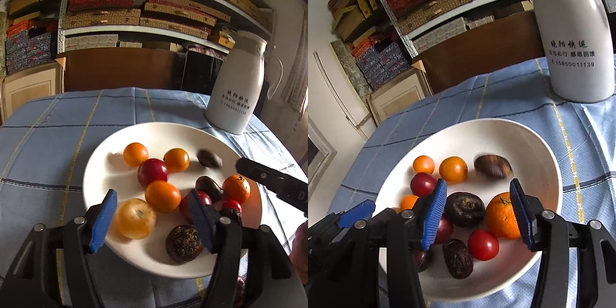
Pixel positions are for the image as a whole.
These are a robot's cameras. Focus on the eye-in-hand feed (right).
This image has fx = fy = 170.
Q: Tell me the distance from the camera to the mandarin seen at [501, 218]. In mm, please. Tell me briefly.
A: It's about 128 millimeters away.
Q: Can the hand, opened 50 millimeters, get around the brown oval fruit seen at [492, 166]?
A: Yes.
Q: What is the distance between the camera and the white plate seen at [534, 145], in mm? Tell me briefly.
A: It's about 191 millimeters away.
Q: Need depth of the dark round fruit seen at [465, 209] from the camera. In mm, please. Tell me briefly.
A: About 155 millimeters.
